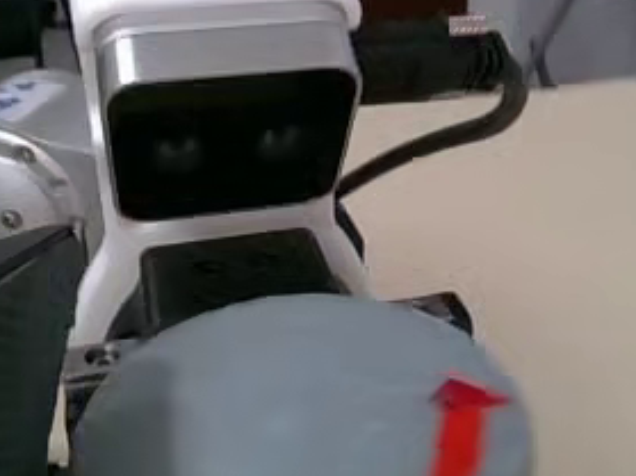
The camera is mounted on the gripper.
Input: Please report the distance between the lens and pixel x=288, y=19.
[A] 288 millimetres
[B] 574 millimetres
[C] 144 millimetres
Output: [C] 144 millimetres
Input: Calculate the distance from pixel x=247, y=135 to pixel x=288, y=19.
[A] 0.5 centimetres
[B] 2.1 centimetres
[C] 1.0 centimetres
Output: [B] 2.1 centimetres
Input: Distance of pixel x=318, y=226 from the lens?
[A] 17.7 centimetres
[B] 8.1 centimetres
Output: [A] 17.7 centimetres
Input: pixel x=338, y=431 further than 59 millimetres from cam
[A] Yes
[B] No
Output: [A] Yes
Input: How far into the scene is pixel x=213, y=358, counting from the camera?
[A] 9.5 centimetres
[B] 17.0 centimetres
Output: [A] 9.5 centimetres
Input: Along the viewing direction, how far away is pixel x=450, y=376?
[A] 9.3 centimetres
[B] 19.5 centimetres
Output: [A] 9.3 centimetres
